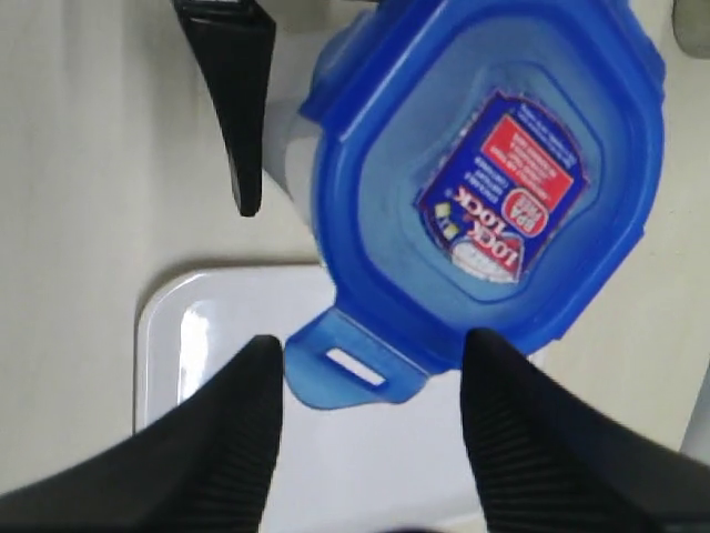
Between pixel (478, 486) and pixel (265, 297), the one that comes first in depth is pixel (478, 486).
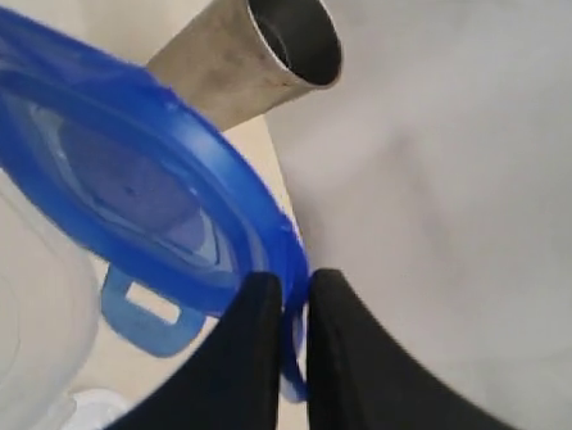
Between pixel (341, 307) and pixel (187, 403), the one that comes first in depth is pixel (187, 403).
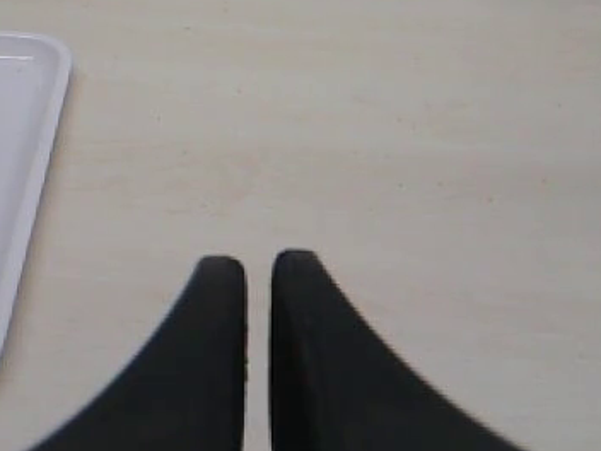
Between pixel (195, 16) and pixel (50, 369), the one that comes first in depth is pixel (50, 369).
